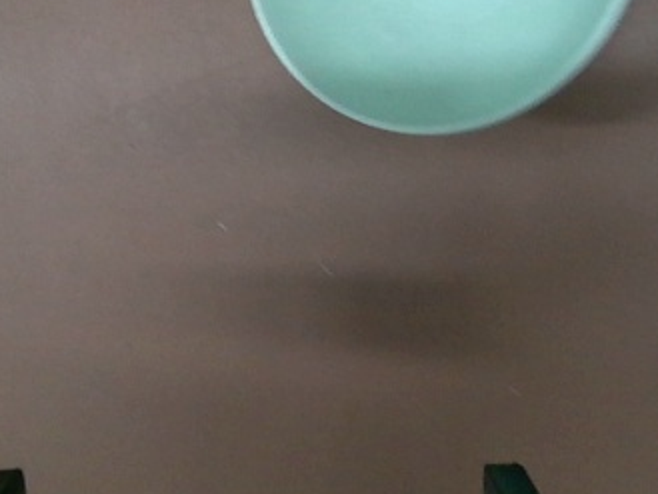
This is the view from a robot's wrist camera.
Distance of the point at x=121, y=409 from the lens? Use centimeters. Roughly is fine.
42
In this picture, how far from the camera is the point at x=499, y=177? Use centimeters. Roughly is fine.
31
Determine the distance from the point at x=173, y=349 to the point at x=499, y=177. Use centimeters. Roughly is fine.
19
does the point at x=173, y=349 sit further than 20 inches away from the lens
no
